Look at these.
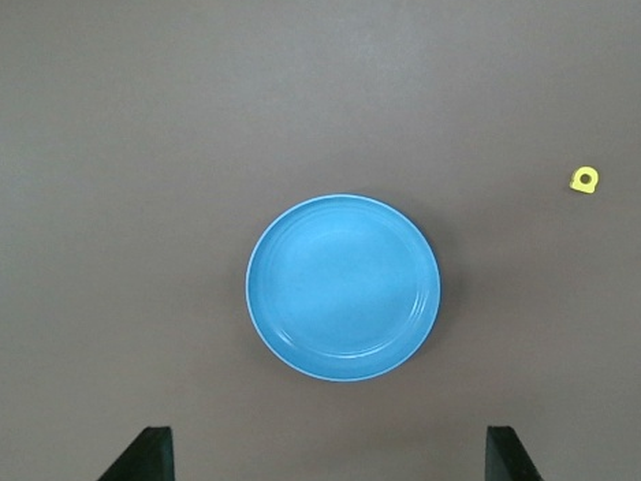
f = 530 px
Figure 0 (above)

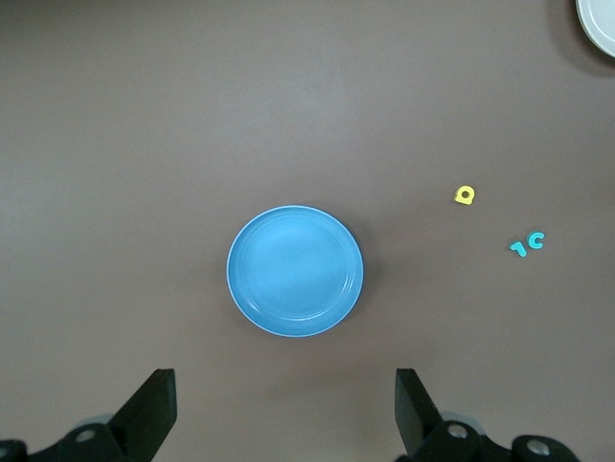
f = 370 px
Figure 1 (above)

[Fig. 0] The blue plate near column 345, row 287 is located 39.5 cm from the end effector's fingertips.
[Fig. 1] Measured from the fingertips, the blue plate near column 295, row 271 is 39.6 cm away.
